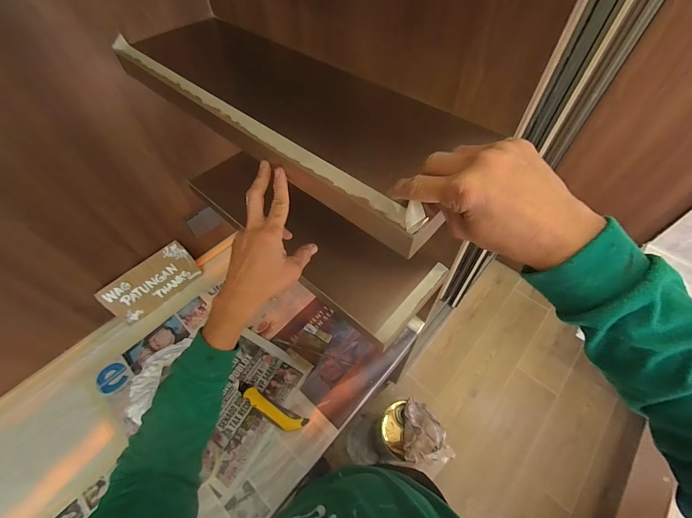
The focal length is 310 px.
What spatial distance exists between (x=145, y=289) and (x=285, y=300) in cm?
34.9

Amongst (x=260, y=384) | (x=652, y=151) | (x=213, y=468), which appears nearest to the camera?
(x=213, y=468)

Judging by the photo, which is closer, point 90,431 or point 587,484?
point 90,431

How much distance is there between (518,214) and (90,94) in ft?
2.313

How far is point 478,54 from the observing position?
1.108 ft

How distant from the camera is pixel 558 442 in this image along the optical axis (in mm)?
1282

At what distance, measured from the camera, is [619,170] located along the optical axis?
3.695 ft

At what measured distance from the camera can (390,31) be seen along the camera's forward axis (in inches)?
15.41

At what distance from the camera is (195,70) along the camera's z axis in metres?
0.638

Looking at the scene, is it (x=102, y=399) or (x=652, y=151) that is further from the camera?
(x=652, y=151)

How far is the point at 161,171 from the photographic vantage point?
0.706 meters

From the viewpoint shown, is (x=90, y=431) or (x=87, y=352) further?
(x=87, y=352)

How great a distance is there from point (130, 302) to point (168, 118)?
0.446 m

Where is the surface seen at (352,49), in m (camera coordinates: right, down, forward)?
(0.009, -0.298, 0.444)

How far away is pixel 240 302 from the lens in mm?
346

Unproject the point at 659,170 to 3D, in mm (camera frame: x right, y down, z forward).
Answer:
(1058, -298, 1052)

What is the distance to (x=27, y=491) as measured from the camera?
1.995 feet

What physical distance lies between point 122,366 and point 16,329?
394 millimetres

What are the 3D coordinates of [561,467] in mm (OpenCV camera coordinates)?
(860, 832, 1242)

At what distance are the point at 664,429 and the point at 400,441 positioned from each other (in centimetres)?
76.6

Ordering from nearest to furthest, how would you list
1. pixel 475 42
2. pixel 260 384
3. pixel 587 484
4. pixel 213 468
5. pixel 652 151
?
pixel 475 42, pixel 213 468, pixel 260 384, pixel 652 151, pixel 587 484

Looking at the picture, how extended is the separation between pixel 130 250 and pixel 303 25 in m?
0.621

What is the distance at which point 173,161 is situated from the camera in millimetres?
709
